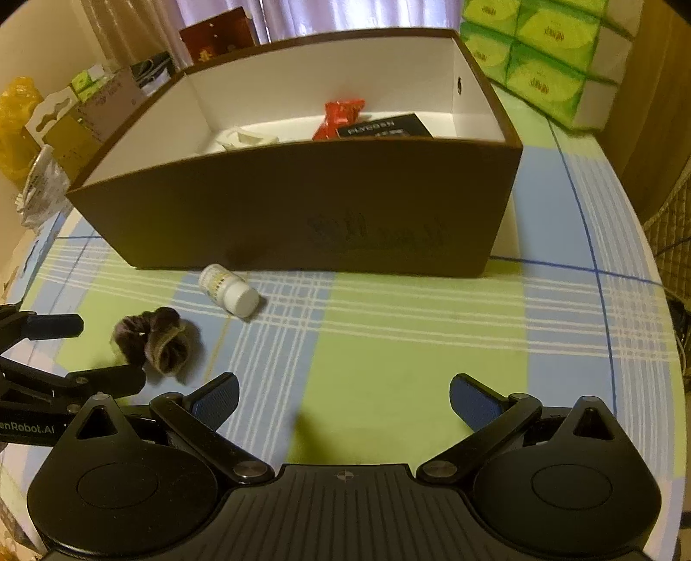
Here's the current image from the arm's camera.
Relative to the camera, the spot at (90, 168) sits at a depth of 22 cm.
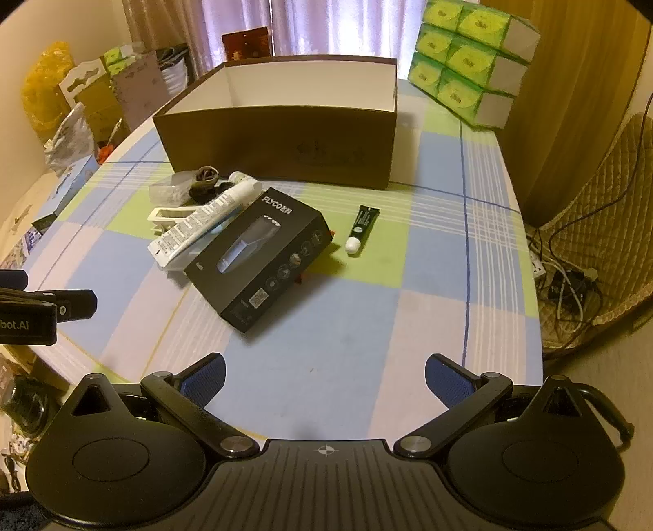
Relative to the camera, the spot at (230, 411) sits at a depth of 24 cm.
